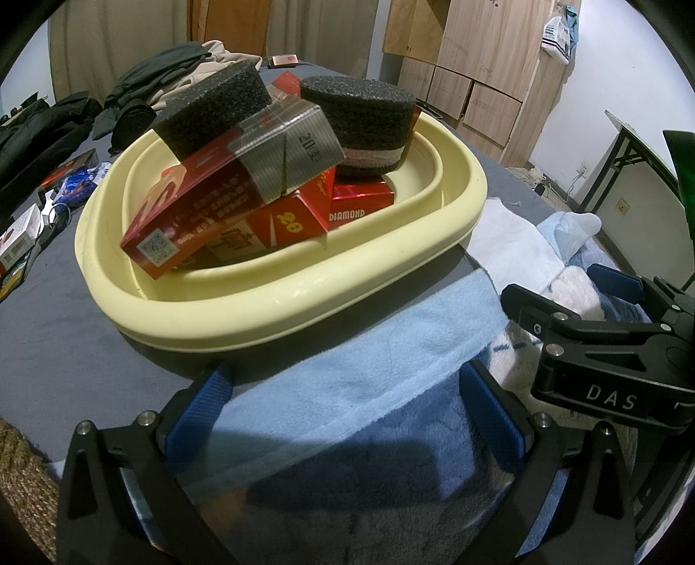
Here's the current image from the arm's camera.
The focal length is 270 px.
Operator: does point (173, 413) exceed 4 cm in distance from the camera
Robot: yes
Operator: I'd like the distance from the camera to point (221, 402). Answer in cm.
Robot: Looks like 9.2 cm.
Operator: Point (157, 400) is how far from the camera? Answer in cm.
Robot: About 9.0 cm from the camera.
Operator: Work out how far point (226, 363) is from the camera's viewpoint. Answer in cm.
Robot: Approximately 9.8 cm.
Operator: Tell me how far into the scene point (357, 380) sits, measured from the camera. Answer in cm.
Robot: It's roughly 10.3 cm from the lens.
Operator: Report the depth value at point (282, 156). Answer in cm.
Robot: Depth: 7.7 cm.
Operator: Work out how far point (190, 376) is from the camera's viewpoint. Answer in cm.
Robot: That's 10.0 cm.
